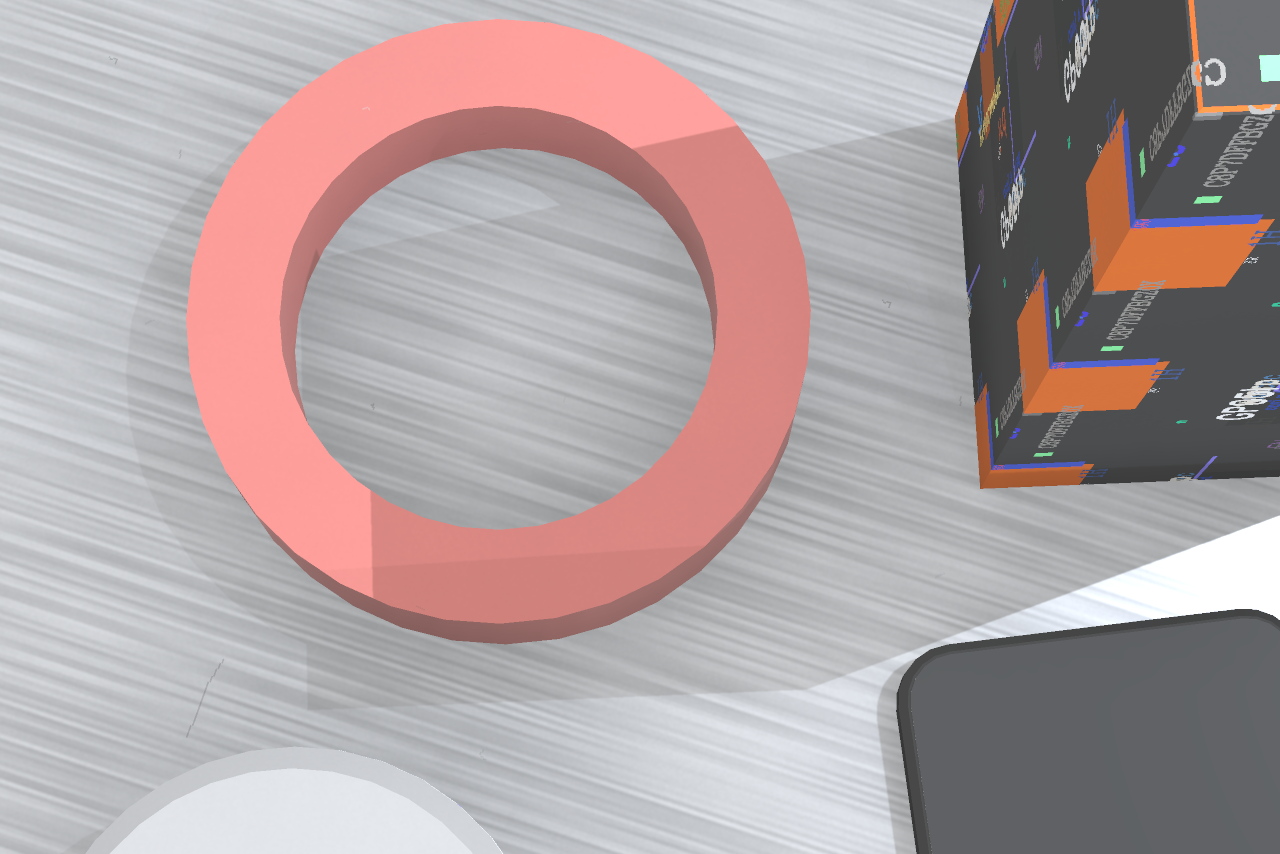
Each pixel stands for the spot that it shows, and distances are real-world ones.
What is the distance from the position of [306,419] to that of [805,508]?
0.091 m

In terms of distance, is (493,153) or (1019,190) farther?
(493,153)

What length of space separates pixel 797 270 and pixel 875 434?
0.037 metres

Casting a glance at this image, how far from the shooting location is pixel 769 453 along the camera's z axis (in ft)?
1.667

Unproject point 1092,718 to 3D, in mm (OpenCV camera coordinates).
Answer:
(79, 51, 514)

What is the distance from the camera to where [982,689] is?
51.5 cm

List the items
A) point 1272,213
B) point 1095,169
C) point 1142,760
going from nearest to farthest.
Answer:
point 1272,213
point 1095,169
point 1142,760

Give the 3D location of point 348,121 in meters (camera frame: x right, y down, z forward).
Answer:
(-0.051, -0.054, 0.521)

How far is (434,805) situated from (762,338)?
99 mm

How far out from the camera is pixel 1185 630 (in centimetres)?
51.7

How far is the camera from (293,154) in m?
0.520

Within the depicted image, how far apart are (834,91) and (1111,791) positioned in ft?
0.453

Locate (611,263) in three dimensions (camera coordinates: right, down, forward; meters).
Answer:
(-0.005, -0.030, 0.540)

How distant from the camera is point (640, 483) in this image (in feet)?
1.663

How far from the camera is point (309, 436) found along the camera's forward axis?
509mm

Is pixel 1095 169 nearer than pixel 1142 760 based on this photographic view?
Yes

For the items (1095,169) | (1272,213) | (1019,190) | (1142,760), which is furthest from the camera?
(1142,760)

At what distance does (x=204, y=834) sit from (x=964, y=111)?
18.5 cm

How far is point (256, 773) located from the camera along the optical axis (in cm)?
48.5

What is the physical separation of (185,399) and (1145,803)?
18.5 centimetres

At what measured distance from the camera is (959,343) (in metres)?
0.537

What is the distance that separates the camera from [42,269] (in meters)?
0.540

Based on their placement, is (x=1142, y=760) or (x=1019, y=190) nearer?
(x=1019, y=190)
